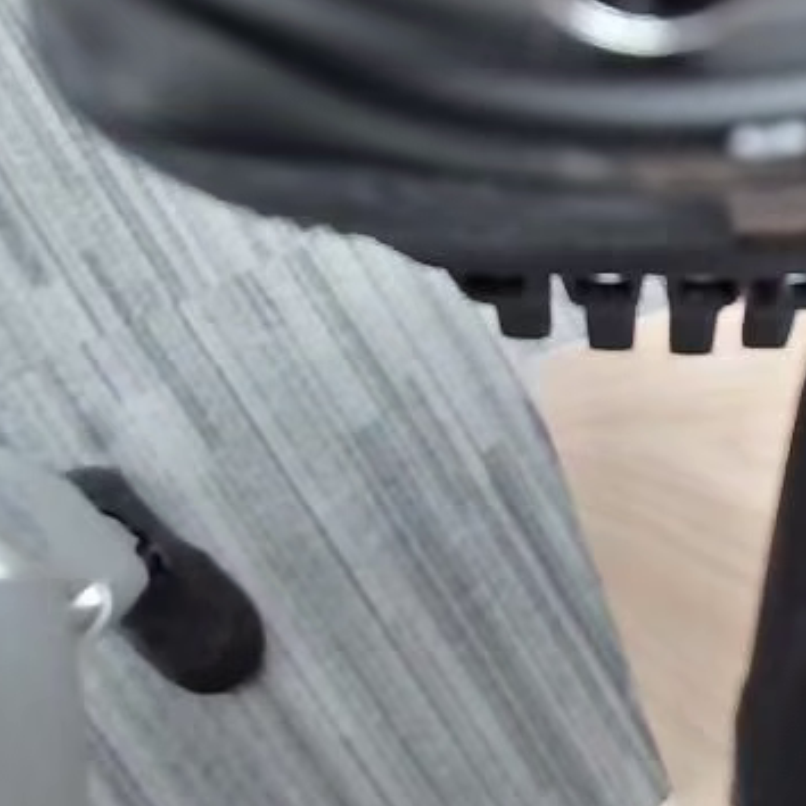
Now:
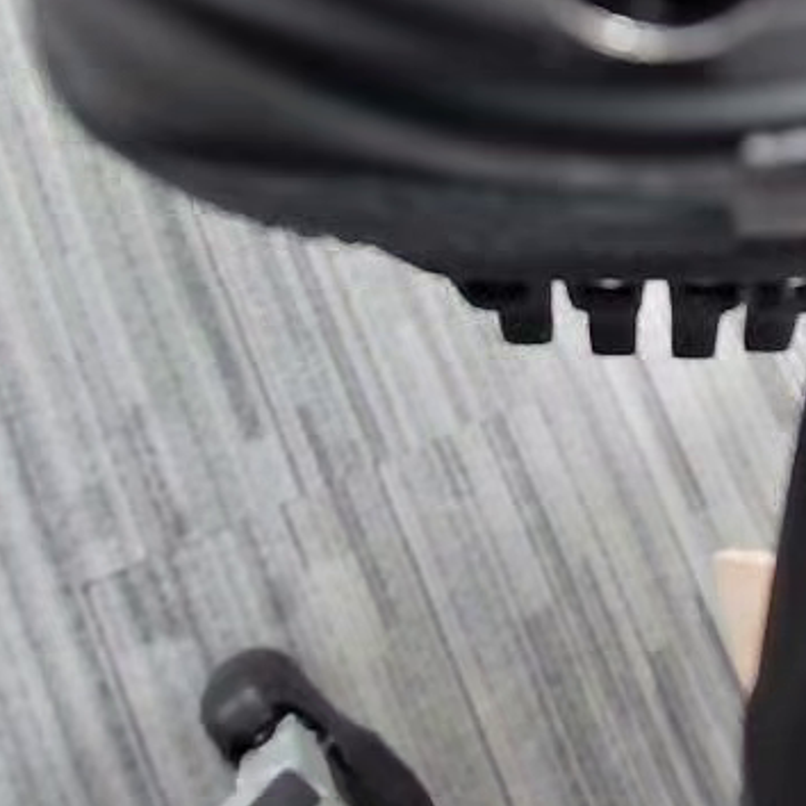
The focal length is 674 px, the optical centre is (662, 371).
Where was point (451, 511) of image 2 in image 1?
[264, 341]
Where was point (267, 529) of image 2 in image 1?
[71, 368]
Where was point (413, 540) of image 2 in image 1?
[226, 370]
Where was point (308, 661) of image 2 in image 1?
[136, 481]
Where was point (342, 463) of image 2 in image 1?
[139, 303]
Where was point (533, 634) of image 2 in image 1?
[363, 444]
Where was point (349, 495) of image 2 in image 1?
[151, 331]
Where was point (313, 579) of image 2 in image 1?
[128, 410]
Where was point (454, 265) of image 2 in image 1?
on the gripper
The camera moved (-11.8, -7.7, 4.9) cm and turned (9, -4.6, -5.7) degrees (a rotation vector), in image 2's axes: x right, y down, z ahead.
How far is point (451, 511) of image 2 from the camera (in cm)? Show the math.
In image 1: (264, 341)
Lens distortion: small
Without the rotation = (264, 341) rotated by (-9, 4.6, 5.7) degrees = (333, 411)
Parallax in x = 333 − 451 = -118 px
Pixels from centre = 333 − 662 = -329 px
Depth = (focal length × move right − pixels from centre × move ahead) ÷ parallax = (674 × (-11.8) − (-329) × 4.9) ÷ (-118) = (-7953.2 − (-1612.1)) ÷ (-118) = -6341.1 ÷ (-118) = 53.7 cm
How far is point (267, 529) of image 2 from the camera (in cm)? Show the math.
In image 1: (71, 368)
Lens distortion: small
Without the rotation = (71, 368) rotated by (-9, 4.6, 5.7) degrees = (156, 418)
Parallax in x = 156 − 267 = -111 px
Pixels from centre = 156 − 662 = -506 px
Depth = (focal length × move right − pixels from centre × move ahead) ÷ parallax = (674 × (-11.8) − (-506) × 4.9) ÷ (-111) = (-7953.2 − (-2479.4)) ÷ (-111) = -5473.8 ÷ (-111) = 49.3 cm
